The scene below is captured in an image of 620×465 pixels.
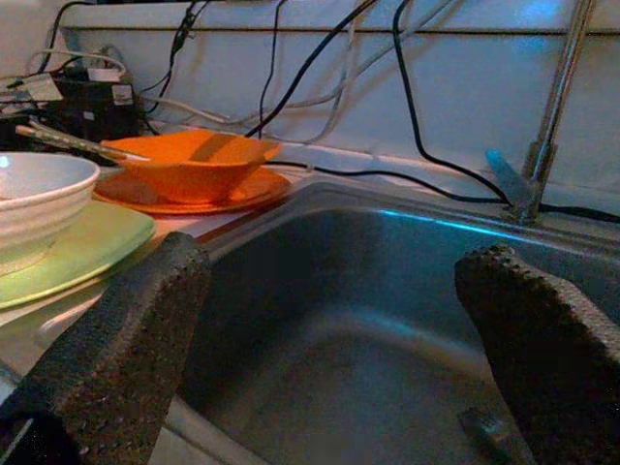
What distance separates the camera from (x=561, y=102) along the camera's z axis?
395 millimetres

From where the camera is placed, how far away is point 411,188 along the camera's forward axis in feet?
1.748

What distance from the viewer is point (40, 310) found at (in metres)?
0.240

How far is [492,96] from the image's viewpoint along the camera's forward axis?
44.3 cm

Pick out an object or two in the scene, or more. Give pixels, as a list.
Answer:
- drain [484, 427]

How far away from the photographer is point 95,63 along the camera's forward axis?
759mm

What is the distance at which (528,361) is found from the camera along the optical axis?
7.5 cm

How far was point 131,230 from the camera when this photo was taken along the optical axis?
33.2 centimetres

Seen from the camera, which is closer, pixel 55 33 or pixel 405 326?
pixel 405 326

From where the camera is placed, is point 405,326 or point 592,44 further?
point 405,326

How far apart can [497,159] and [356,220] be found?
6.70 inches

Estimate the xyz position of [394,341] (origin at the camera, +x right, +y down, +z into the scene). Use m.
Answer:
(0.107, 0.144, 0.489)

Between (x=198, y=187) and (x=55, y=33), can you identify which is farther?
(x=55, y=33)

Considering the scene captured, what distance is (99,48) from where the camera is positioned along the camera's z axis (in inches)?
30.67

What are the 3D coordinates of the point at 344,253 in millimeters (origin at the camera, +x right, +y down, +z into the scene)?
(43, 32, 483)

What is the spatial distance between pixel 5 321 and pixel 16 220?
6.1 cm

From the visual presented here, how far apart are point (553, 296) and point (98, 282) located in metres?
0.280
